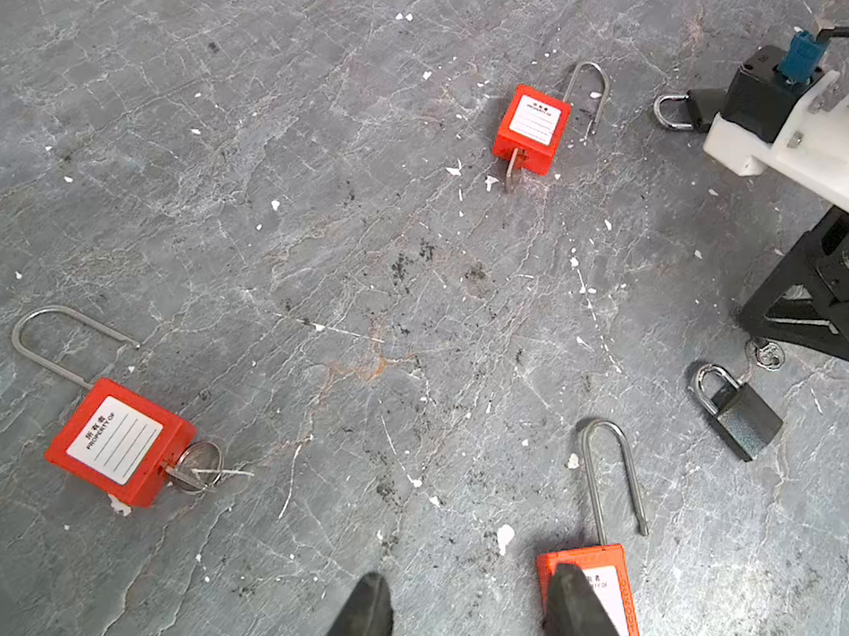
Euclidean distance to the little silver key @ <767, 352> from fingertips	30.3 centimetres
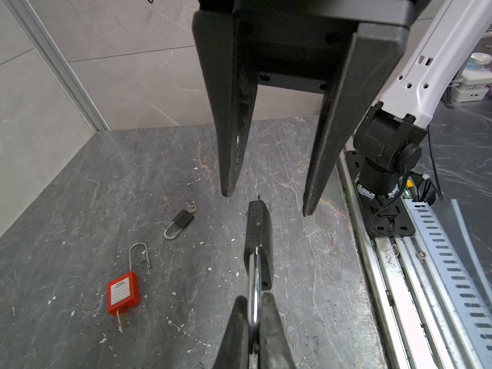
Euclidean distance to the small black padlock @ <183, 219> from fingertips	35.3 centimetres
